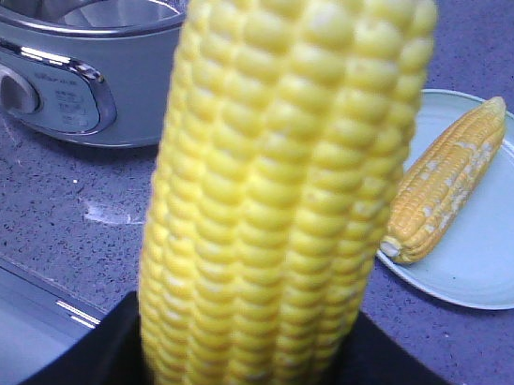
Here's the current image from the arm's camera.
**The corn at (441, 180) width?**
4.5 cm

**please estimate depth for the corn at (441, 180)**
34.5 cm

